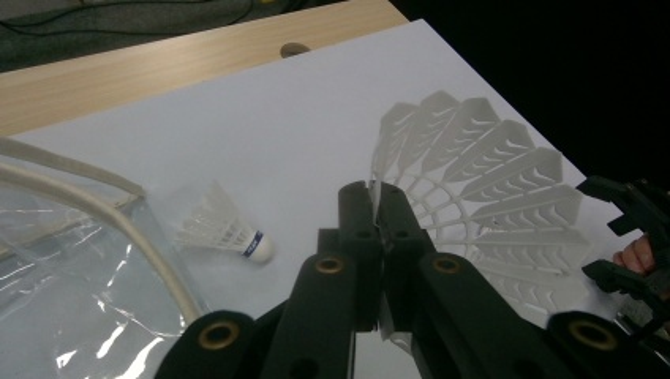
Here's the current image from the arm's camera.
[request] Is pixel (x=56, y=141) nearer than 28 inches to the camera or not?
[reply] yes
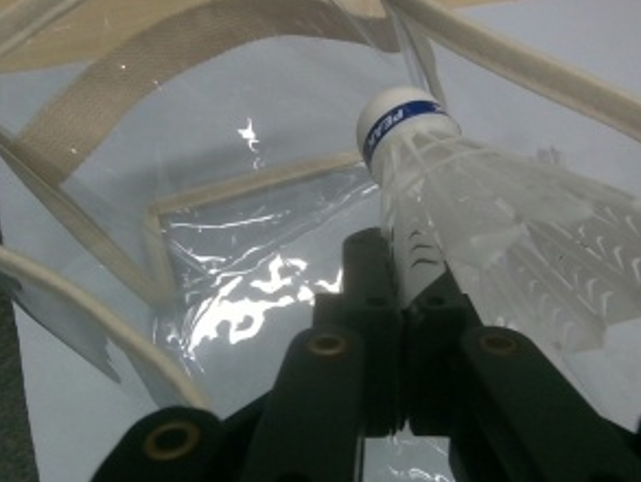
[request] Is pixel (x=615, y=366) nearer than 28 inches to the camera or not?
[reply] yes
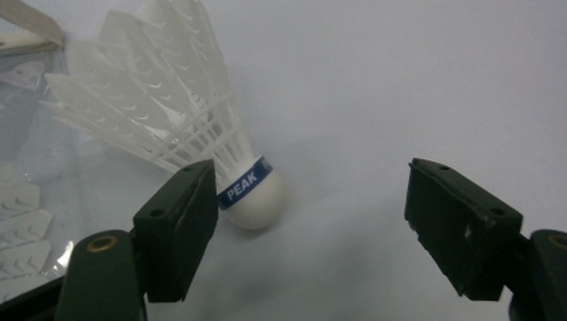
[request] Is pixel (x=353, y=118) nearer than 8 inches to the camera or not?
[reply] yes
